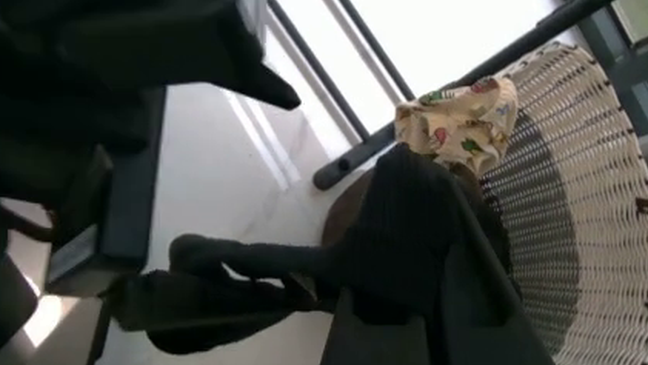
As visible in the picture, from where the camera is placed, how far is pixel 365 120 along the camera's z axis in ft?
3.294

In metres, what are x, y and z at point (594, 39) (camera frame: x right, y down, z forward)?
(0.693, -0.366, 1.205)

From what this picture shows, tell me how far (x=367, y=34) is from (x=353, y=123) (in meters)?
0.195

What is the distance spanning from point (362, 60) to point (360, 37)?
51mm

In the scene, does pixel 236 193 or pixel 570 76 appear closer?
pixel 570 76

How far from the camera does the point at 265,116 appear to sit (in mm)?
938

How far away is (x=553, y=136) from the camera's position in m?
0.717

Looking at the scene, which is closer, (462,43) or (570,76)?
(570,76)

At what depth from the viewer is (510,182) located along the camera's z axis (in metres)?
0.796

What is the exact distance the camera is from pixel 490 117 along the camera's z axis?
49.2 centimetres

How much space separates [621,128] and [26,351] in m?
0.778

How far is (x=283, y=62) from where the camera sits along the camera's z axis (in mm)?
957

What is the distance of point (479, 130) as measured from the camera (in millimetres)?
505

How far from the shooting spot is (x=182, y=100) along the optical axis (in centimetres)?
89.7

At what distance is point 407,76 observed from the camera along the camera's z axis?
104.8 cm

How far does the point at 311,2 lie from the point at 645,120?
2.970 feet

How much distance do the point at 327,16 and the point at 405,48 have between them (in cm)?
18.3

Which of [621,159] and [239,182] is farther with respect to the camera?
[239,182]

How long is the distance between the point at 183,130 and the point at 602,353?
73.9 centimetres

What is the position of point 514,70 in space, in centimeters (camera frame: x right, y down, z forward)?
(26.7, -15.7, 67.0)

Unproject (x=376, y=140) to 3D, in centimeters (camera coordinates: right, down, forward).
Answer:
(11.0, -8.4, 100.7)
